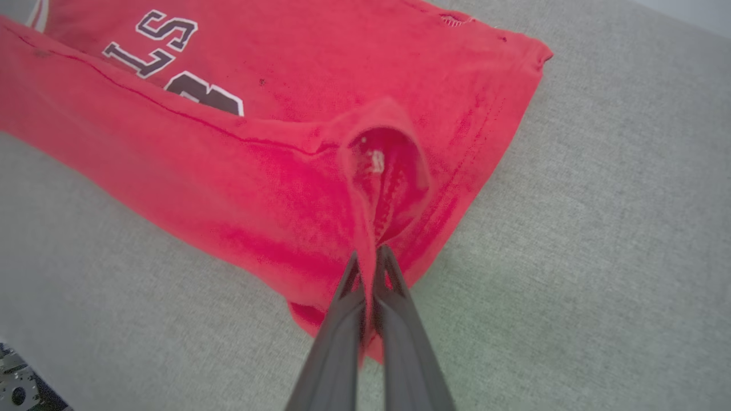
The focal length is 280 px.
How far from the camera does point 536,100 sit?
0.182m

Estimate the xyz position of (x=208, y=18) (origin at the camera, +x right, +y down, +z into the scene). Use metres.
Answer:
(-0.119, -0.144, 0.209)

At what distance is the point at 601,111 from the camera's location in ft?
0.587

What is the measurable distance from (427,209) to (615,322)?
0.116 meters

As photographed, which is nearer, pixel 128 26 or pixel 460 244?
pixel 460 244

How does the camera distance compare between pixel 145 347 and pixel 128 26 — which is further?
pixel 128 26

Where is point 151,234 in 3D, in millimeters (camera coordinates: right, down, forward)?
(-139, 19, 180)

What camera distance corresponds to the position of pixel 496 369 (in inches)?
5.62

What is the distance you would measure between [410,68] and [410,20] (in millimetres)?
42

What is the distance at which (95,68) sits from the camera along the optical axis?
0.188 metres

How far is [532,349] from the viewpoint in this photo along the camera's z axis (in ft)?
0.470

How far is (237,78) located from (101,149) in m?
0.100

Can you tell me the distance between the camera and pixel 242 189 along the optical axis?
0.158 m

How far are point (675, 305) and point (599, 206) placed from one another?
6.5 centimetres

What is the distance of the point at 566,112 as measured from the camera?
17.9 cm

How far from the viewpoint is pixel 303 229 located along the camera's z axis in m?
0.150

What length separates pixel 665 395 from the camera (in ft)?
0.434

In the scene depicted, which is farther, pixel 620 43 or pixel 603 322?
pixel 620 43

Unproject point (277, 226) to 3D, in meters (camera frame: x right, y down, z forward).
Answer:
(-0.047, 0.011, 0.153)

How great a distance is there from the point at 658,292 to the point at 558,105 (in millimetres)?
123

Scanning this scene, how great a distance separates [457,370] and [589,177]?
136 millimetres
